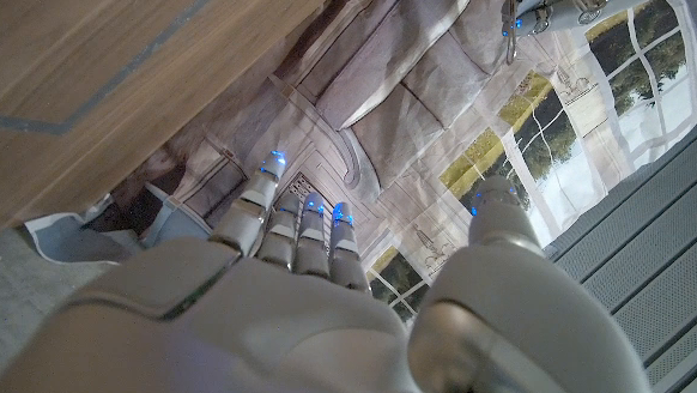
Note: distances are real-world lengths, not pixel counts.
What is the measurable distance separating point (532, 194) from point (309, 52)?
0.633m

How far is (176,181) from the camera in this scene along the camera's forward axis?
608 millimetres

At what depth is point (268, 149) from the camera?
0.575 meters

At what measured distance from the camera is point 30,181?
0.375 meters

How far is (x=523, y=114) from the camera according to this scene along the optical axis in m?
0.639

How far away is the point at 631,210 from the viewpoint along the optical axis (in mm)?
1523

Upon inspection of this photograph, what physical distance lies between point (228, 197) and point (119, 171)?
211mm

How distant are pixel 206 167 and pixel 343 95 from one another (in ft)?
1.118

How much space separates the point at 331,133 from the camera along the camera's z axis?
59.3 cm

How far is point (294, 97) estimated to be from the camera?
57.7cm

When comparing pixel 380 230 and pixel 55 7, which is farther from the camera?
pixel 380 230

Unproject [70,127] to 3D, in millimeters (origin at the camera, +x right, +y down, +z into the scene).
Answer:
(-370, -84, 350)

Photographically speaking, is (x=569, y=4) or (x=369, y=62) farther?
(x=369, y=62)

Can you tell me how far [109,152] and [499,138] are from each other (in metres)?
0.779

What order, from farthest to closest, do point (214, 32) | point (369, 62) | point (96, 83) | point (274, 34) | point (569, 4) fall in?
point (369, 62) > point (274, 34) > point (214, 32) > point (96, 83) > point (569, 4)

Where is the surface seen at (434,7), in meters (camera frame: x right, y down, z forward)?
(0.193, -0.394, 0.634)

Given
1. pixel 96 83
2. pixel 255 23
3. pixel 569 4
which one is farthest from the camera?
pixel 255 23

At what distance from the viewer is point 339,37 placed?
23.12 inches

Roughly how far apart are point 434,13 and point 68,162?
0.742 m

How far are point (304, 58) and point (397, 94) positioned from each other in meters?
0.219

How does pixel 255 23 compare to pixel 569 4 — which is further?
pixel 255 23

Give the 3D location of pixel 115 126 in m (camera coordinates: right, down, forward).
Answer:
(-0.367, -0.101, 0.417)

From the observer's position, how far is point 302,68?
22.94 inches
